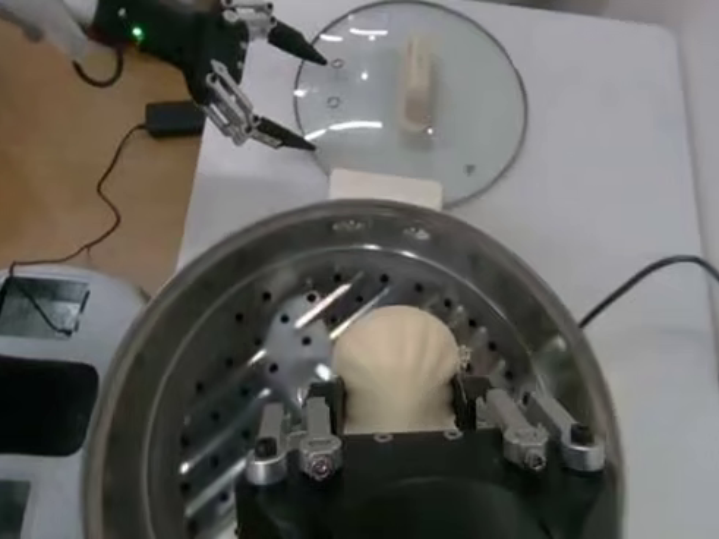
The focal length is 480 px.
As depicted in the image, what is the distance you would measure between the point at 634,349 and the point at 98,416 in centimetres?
49.2

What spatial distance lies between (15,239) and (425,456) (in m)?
1.480

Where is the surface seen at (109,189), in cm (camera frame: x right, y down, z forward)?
(-68.5, -21.8, 134.3)

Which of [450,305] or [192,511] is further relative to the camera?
[450,305]

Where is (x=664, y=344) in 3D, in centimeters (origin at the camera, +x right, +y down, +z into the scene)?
(32.6, 8.1, 49.9)

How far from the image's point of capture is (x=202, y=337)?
345 mm

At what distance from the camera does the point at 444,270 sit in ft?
1.175

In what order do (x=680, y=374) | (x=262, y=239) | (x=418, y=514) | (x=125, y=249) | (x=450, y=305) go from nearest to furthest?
1. (x=418, y=514)
2. (x=262, y=239)
3. (x=450, y=305)
4. (x=680, y=374)
5. (x=125, y=249)

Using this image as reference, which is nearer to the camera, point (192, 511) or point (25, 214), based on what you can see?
point (192, 511)

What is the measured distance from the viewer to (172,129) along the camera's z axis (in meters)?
1.361

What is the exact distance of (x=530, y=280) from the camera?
29.1 cm

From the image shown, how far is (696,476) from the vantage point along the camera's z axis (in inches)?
18.42

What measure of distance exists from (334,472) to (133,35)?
367mm

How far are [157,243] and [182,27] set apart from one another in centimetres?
101.6

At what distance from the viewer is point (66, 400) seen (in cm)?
92.3

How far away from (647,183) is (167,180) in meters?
1.192

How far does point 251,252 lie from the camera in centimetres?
31.6

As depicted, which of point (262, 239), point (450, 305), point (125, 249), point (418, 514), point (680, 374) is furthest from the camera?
point (125, 249)

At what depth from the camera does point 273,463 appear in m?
0.142

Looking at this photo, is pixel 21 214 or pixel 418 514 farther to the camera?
pixel 21 214

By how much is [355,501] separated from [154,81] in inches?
62.37

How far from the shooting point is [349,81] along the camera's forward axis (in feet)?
1.847

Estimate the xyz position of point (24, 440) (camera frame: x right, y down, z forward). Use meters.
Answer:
(-0.592, 0.302, 0.859)
